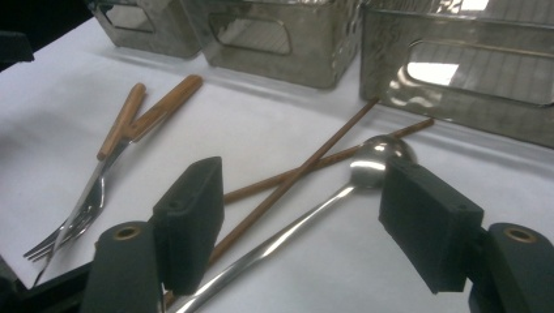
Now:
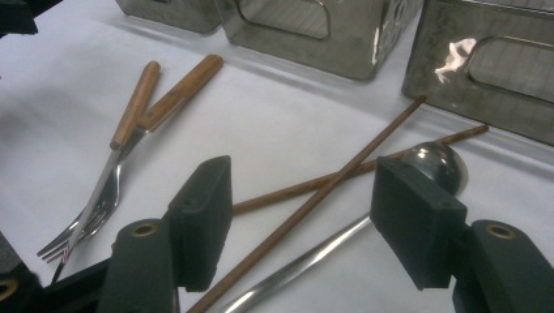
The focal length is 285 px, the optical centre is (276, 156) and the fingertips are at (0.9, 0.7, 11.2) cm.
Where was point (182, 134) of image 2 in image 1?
[164, 144]
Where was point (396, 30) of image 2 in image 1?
[352, 45]
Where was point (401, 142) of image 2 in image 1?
[358, 138]
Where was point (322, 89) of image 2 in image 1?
[290, 98]
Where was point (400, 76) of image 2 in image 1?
[357, 82]
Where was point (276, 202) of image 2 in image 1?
[247, 195]
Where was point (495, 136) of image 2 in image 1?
[440, 127]
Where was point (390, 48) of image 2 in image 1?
[348, 61]
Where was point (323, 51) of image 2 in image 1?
[289, 66]
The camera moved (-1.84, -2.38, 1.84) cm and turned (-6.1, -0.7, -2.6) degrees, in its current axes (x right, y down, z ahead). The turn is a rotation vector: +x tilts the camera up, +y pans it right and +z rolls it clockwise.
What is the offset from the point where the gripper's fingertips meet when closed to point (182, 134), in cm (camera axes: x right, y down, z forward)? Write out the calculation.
Match in image 1: (164, 144)
Lens distortion: small
Without the rotation = (164, 144) rotated by (6.1, 0.7, 2.6) degrees = (168, 108)
Shift in y = 108 - 134 = -26 px
Pixels from centre = 108 - 156 = -48 px
Depth = (focal length * move down - pixels from centre * move ahead) / shift = (285 * (-2.38) - (-48) * 1.84) / (-26) = (-678.3 - (-88.32)) / (-26) = -589.98 / (-26) = 22.7 cm
Right of the camera = (x - centre x) * depth / focal length = (182 - 276) * 22.7 / 285 = -7.5 cm
Down from the camera = (y - centre y) * depth / focal length = (134 - 156) * 22.7 / 285 = -1.8 cm
From the fingertips = (right, down, depth) - fingertips = (-7.5, -1.8, 22.7) - (0.9, 0.7, 11.2) = (-8.4, -2.5, 11.5) cm
Is that point where the fingertips would close? no
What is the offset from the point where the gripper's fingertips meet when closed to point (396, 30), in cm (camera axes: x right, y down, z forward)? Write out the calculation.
Match in image 1: (352, 45)
Lens distortion: small
Without the rotation = (352, 45) rotated by (6.1, 0.7, 2.6) degrees = (365, 12)
Shift in x = 365 - 396 = -31 px
Pixels from centre = 365 - 276 = 89 px
Depth = (focal length * move right - pixels from centre * move ahead) / shift = (285 * (-1.84) - 89 * 1.84) / (-31) = (-524.4 - 163.76) / (-31) = -688.16 / (-31) = 22.2 cm
Right of the camera = (x - centre x) * depth / focal length = (396 - 276) * 22.2 / 285 = 9.3 cm
Down from the camera = (y - centre y) * depth / focal length = (30 - 156) * 22.2 / 285 = -9.8 cm
From the fingertips = (right, down, depth) - fingertips = (9.3, -9.8, 22.2) - (0.9, 0.7, 11.2) = (8.4, -10.5, 11.0) cm
Is that point where the fingertips would close? no
